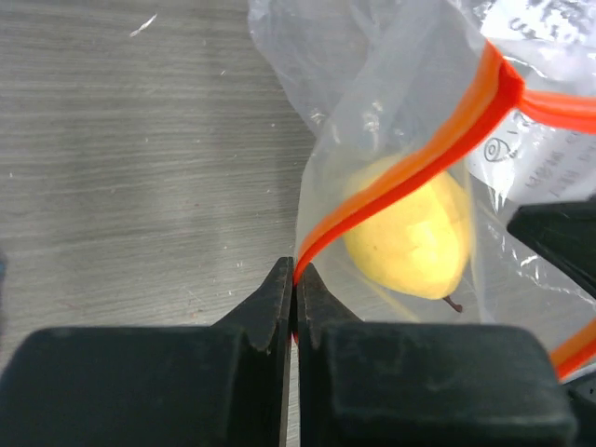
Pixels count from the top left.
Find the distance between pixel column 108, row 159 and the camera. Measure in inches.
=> Roughly 9.8 inches.
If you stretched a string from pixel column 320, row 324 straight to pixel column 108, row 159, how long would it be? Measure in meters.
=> My estimate is 0.224 meters.
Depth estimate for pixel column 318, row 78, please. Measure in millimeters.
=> Somewhere near 309 millimeters.
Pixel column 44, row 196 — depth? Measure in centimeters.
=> The camera is 23.4 centimeters from pixel column 44, row 196.
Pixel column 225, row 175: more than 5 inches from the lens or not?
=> Yes
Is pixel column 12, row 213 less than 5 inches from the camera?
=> No
